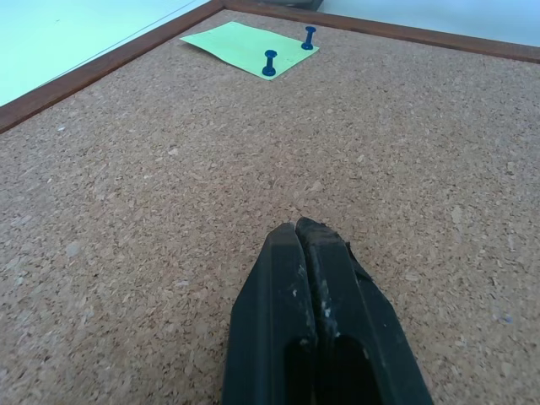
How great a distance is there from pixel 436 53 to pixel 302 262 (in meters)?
0.194

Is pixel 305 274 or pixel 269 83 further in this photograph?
pixel 269 83

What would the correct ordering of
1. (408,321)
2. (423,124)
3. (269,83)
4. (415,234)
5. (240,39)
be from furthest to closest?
(240,39), (269,83), (423,124), (415,234), (408,321)

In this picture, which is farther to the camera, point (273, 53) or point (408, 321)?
point (273, 53)

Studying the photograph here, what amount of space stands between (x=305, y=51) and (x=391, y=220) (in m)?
0.134

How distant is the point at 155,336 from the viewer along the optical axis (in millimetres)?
94

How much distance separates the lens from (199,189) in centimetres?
13.1

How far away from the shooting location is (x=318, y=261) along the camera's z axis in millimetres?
71

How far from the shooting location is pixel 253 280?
0.246ft

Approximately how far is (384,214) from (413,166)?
0.032 metres

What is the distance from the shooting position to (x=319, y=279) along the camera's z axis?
6.7 cm

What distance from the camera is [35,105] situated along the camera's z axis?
172 mm

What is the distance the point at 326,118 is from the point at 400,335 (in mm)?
120

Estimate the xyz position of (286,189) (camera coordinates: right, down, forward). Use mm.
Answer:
(6, -5, 131)

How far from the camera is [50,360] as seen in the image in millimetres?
89

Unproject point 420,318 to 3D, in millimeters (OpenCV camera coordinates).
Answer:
(45, 35, 99)

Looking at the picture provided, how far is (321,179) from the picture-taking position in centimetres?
13.5

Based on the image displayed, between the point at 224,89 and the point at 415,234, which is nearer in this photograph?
the point at 415,234

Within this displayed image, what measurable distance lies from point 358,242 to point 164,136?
3.84 inches

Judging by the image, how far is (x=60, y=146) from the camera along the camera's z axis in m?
0.150

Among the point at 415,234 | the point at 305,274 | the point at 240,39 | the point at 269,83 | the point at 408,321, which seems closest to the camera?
the point at 305,274

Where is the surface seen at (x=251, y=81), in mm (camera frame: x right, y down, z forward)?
(-11, -67, 184)

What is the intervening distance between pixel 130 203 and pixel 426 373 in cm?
11.2
